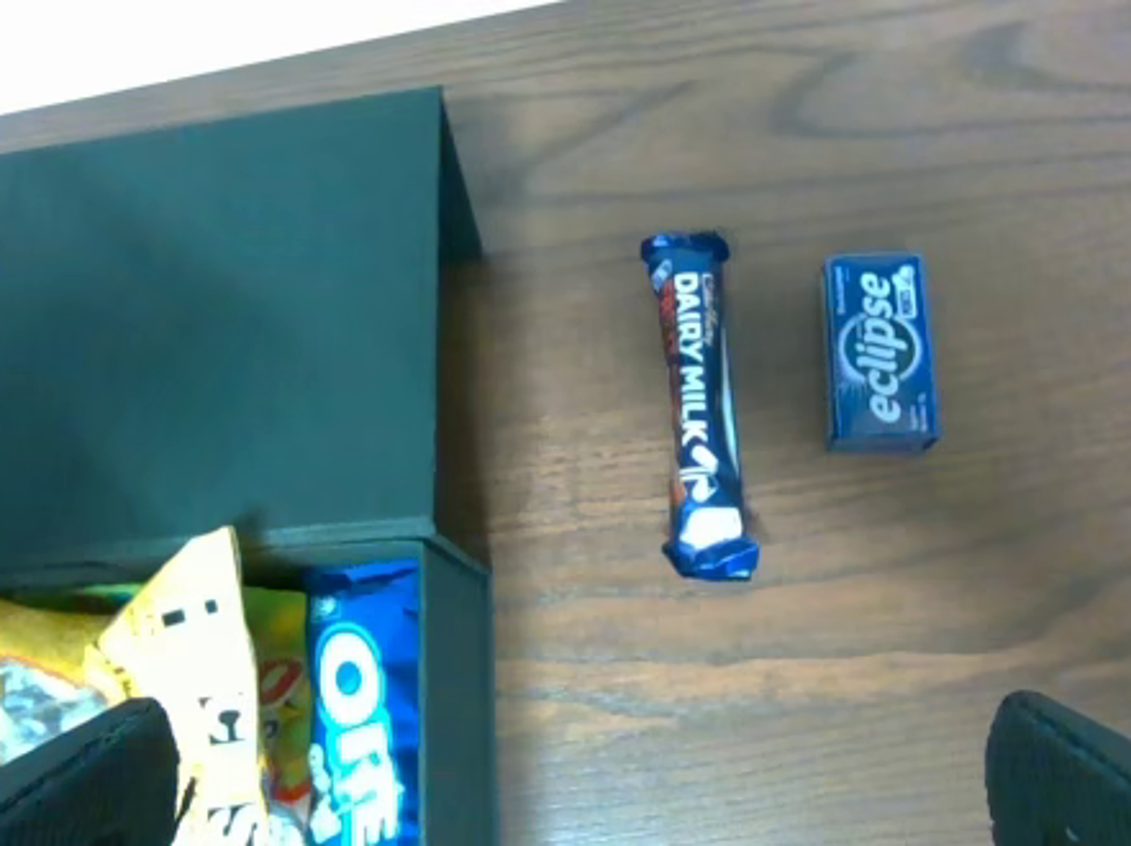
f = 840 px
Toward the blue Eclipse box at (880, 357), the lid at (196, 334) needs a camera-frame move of 25.4 cm to the right, 0.6 cm down and 2.0 cm forward.
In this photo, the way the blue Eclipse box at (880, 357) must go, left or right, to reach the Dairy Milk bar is left.
